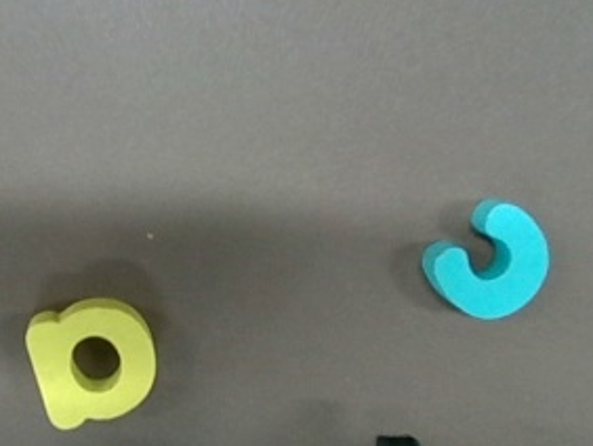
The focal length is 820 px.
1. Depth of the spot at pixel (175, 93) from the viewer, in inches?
6.5 inches
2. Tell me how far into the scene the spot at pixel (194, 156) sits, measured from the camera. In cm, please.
17.0 centimetres
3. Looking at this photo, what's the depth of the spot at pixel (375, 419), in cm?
19.0 centimetres
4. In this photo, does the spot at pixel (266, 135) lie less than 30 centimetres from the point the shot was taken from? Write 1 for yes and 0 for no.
1
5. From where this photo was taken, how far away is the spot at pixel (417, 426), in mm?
192 millimetres
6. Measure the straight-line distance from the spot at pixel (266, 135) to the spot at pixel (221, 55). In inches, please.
0.8 inches
